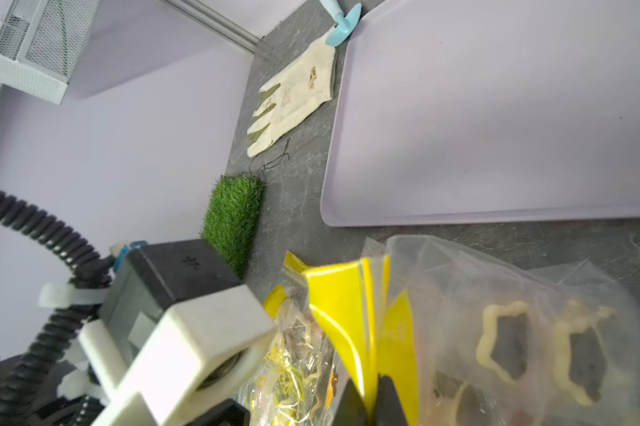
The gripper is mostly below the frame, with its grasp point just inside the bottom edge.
Please report the distance between the lens and the facing lip at pixel 349,319.
A) 902 millimetres
B) 88 millimetres
C) 191 millimetres
D) 415 millimetres
Answer:
B
how much sideways and how much vertical for the gripper to target the facing lip at pixel 349,319
A) left: 4 millimetres, then up: 24 millimetres
B) left: 4 millimetres, then down: 24 millimetres
Answer:
A
